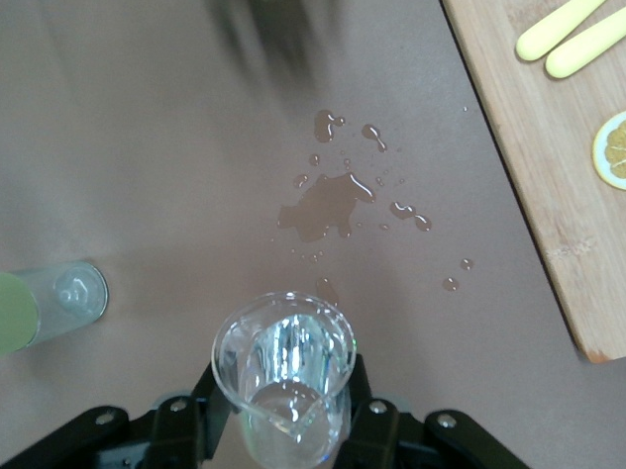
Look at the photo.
- dist pixel column 160, row 165 to pixel column 130, row 426? Answer in inches.
- About 12.5 inches apart.
- Let me know the depth of pixel column 71, row 22. Answer in inches.
- That's 15.7 inches.
- What's the distance to pixel column 241, row 88 from the camera position? Answer in inches.
- Pixel column 241, row 88 sits about 14.2 inches away.
- Depth to pixel column 113, row 237, please. Answer in inches.
- Its depth is about 16.0 inches.
- How far does the camera sit from pixel column 160, row 165? Answer in inches.
- Roughly 15.3 inches from the viewpoint.
- How far into the scene is pixel column 178, row 329, counting from the camera? Answer in inches.
- About 15.6 inches from the camera.
- Length of the straight line joining pixel column 113, row 237 and pixel column 71, row 22? Answer in inches.
- Around 9.0 inches, point to point.
- distance from pixel column 181, row 73 to pixel column 178, row 329? Answer in inches.
- They're about 10.2 inches apart.
